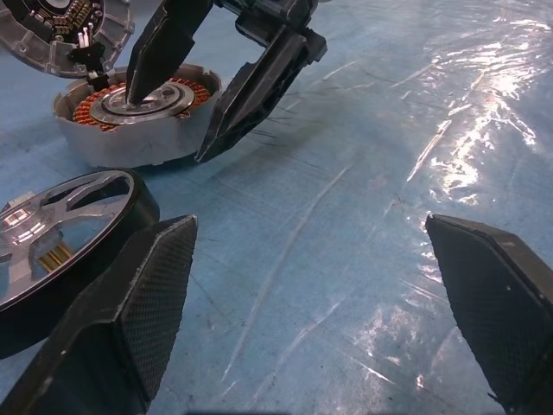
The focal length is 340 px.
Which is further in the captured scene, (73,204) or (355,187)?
(355,187)

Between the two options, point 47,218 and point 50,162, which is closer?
point 47,218

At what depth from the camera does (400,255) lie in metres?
0.142

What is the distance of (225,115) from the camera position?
15.8 centimetres

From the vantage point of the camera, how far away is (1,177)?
0.196 m

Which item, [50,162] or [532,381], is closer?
[532,381]

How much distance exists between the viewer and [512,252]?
71mm

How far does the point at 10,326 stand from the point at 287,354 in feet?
0.260

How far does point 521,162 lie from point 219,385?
0.195 meters

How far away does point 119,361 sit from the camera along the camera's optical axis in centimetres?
6.1

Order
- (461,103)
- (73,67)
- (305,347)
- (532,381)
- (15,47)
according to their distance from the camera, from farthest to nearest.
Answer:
(461,103) → (73,67) → (15,47) → (305,347) → (532,381)

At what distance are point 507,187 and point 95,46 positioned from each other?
0.238 m

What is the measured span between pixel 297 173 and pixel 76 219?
11.0 centimetres

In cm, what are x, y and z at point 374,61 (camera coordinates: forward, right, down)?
(31.5, 9.1, -13.6)

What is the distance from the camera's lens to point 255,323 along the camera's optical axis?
12.0 centimetres

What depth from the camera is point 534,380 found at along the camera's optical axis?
6.2 cm

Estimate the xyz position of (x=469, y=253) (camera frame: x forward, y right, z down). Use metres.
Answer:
(0.082, 0.047, 0.011)

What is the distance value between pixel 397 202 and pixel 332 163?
4.4 centimetres

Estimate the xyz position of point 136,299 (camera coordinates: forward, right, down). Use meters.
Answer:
(0.064, -0.026, 0.017)

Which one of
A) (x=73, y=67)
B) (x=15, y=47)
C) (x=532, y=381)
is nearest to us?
(x=532, y=381)

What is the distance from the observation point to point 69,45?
0.185 meters

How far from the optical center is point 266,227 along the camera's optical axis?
15.7 centimetres

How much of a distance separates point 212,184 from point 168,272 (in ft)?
0.352
